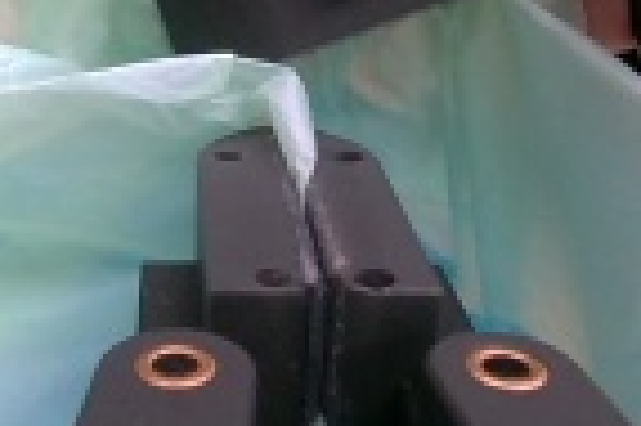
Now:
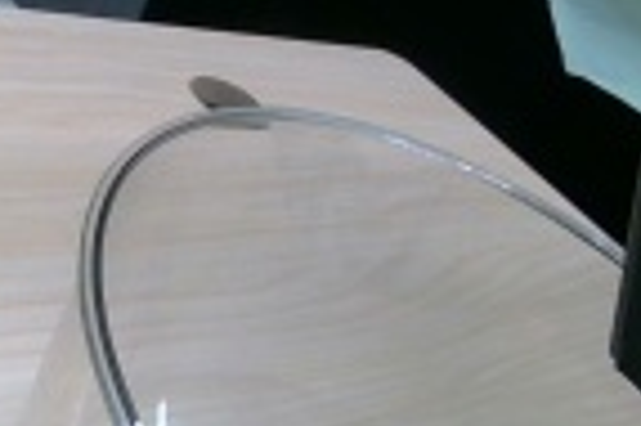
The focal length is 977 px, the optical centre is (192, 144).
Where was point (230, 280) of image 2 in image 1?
out of view
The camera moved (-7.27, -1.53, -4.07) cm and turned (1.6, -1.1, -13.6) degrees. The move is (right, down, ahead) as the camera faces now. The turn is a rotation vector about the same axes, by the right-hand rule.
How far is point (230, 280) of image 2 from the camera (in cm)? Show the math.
Same point in image 1: out of view, so can't triangulate
Estimated depth ≈ 21.0 cm
